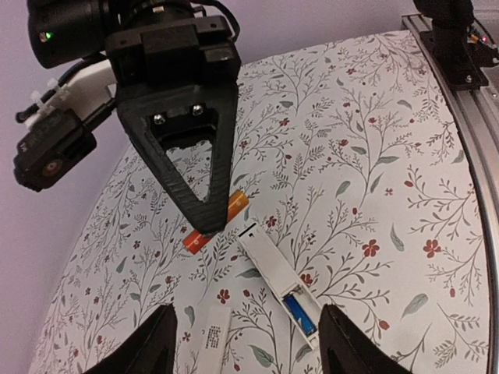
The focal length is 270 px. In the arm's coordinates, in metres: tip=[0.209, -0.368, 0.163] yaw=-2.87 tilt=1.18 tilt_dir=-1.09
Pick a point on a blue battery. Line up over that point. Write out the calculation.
Blue battery: at (290, 301)
Spot straight below the gripper: (328, 344)
Offset right in the image ≈ -0.027 m
Offset up in the image ≈ 0.043 m
Image right, in the arm's axes = (cos(yaw), sin(yaw)) = (cos(-2.87), sin(-2.87)) = (-0.963, -0.268)
Image up, in the arm's axes = (-sin(yaw), cos(yaw)) = (0.268, -0.963)
Move = offset right × image right + offset up × image up = -0.027 × (-0.963, -0.268) + 0.043 × (0.268, -0.963) = (0.038, -0.034) m
Goal = tip + move = (0.209, -0.368) + (0.038, -0.034) = (0.247, -0.402) m
Distance to move = √(0.038² + (-0.034)²) = 0.051 m
Lined up before moving (within 0.02 m)? 0.051 ≥ 0.02, so no
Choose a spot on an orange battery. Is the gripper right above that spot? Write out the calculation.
Orange battery: at (195, 241)
Spot straight below the gripper: (328, 344)
Offset right in the image ≈ -0.035 m
Offset up in the image ≈ 0.045 m
Image right, in the arm's axes = (cos(yaw), sin(yaw)) = (cos(-2.87), sin(-2.87)) = (-0.963, -0.268)
Image up, in the arm's axes = (-sin(yaw), cos(yaw)) = (0.268, -0.963)
Move = offset right × image right + offset up × image up = -0.035 × (-0.963, -0.268) + 0.045 × (0.268, -0.963) = (0.046, -0.034) m
Goal = tip + move = (0.209, -0.368) + (0.046, -0.034) = (0.255, -0.402) m
Distance to move = √(0.046² + (-0.034)²) = 0.057 m
Lined up (within 0.02 m)? 0.057 ≥ 0.02, so no
